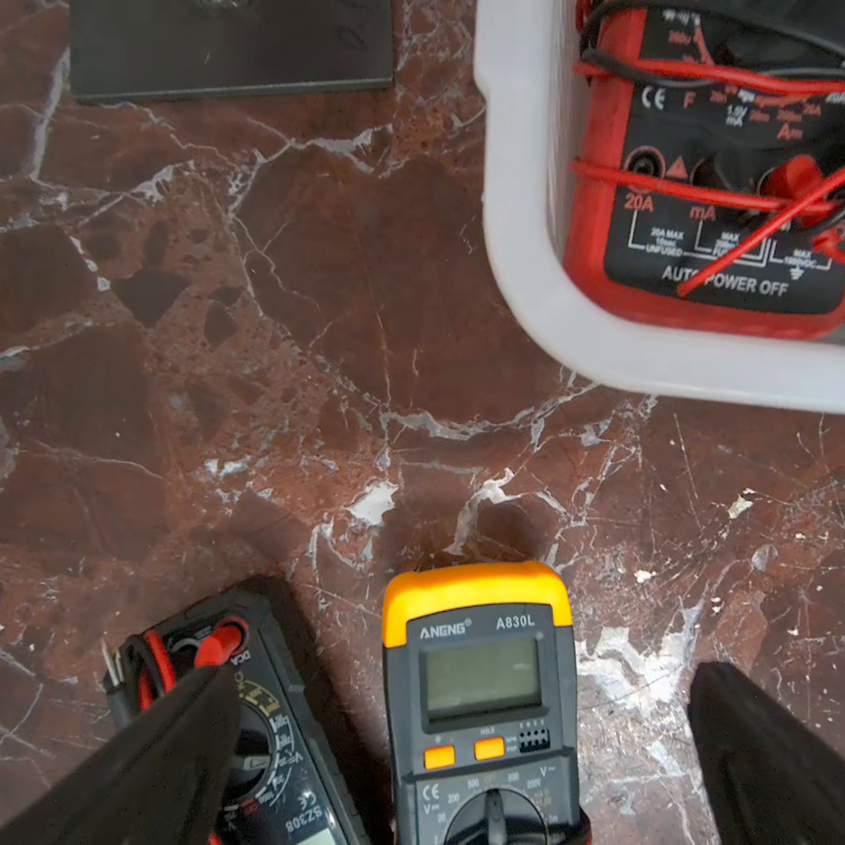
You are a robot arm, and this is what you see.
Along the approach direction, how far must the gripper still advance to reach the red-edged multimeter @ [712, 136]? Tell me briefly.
I'd say 8.7 centimeters.
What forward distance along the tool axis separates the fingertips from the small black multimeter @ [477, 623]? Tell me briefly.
5.6 centimeters forward.
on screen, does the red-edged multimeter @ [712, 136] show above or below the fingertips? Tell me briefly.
The red-edged multimeter @ [712, 136] appears above the fingertips in the picture.
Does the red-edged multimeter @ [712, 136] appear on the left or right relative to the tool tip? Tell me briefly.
My answer: right.
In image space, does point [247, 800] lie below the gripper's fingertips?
Yes.
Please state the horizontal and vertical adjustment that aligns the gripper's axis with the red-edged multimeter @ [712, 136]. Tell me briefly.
It's 6.9 centimeters right and 9.4 centimeters up.
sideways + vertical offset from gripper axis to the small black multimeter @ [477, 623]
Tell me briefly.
It's 0.5 centimeters right and 4.7 centimeters down.
